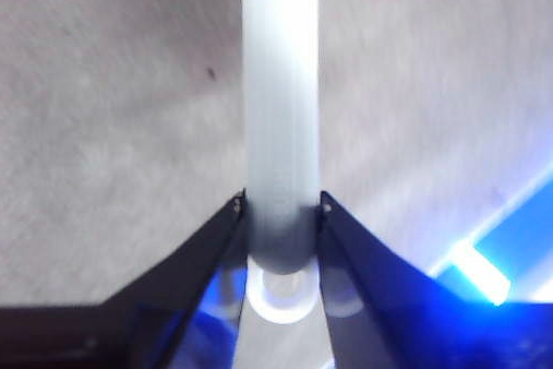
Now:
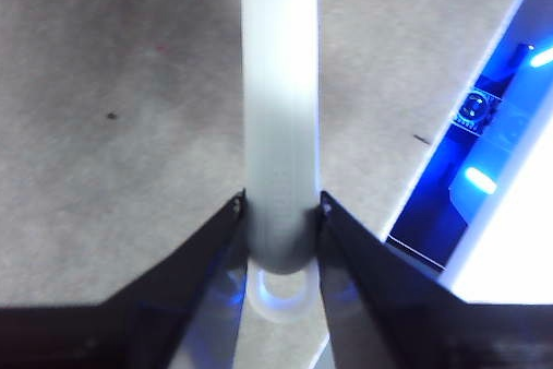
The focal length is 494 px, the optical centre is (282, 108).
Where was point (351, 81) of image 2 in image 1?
[451, 124]
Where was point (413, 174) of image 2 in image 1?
[478, 231]
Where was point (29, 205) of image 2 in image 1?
[97, 128]
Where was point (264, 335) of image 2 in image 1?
[281, 334]
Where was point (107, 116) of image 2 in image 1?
[206, 70]
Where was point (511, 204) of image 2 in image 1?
out of view
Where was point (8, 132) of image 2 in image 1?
[102, 50]
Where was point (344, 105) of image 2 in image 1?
[436, 143]
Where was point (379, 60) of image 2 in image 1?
[484, 114]
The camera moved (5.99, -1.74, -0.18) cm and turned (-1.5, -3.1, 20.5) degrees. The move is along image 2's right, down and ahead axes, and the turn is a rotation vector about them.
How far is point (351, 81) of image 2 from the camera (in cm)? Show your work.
Match in image 1: (451, 124)
Lens distortion: small
Without the rotation = (451, 124) rotated by (1.5, 3.1, -20.5) degrees = (474, 45)
Parallax in x = 474 − 351 = 123 px
Pixels from centre = 474 − 282 = 192 px
Depth = (focal length × move right − pixels from centre × move ahead) / parallax = (494 × 5.99 − 192 × (-0.18)) / 123 = (2959.06 − (-34.56)) / 123 = 2993.62 / 123 = 24.3 cm
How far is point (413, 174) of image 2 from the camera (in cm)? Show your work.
Match in image 1: (478, 231)
Lens distortion: small
Without the rotation = (478, 231) rotated by (1.5, 3.1, -20.5) degrees = (538, 138)
Parallax in x = 538 − 413 = 125 px
Pixels from centre = 538 − 282 = 256 px
Depth = (focal length × move right − pixels from centre × move ahead) / parallax = (494 × 5.99 − 256 × (-0.18)) / 125 = (2959.06 − (-46.08)) / 125 = 3005.14 / 125 = 24.0 cm
